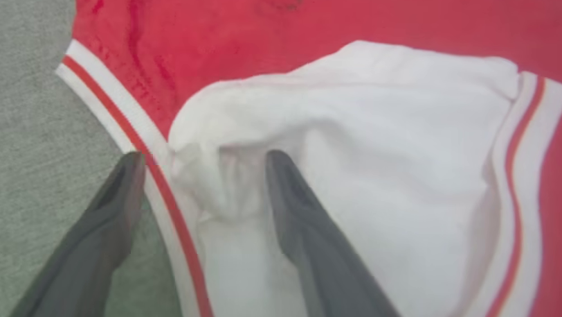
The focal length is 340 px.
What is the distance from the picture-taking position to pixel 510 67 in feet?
0.50

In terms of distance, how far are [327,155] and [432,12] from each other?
106mm

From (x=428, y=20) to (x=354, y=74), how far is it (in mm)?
61

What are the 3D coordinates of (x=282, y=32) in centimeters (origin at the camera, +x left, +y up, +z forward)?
(-0.1, 5.5, 14.7)

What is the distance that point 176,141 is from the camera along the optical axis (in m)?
0.11

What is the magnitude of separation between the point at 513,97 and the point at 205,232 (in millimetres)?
128

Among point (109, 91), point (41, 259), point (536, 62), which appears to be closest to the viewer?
point (41, 259)

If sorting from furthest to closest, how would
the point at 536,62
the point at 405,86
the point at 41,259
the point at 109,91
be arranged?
the point at 536,62
the point at 405,86
the point at 109,91
the point at 41,259

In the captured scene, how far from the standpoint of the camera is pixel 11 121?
0.354 feet

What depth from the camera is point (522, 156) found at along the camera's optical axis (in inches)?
5.31

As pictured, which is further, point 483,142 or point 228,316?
point 483,142

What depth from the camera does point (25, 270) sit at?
9.1cm

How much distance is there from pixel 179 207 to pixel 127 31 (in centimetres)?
7.4

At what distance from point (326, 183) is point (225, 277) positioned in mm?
44

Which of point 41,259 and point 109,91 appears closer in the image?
point 41,259

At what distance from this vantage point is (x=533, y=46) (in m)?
0.17

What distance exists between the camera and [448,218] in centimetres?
12.1

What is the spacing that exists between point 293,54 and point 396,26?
2.15 inches

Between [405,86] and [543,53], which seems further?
[543,53]

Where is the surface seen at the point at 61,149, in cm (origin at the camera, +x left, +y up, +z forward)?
(7.7, 0.3, 10.8)

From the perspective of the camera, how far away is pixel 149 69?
0.401 ft

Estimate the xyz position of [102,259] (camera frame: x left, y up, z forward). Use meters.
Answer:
(0.039, -0.022, 0.070)

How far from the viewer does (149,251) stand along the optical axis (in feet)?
0.33
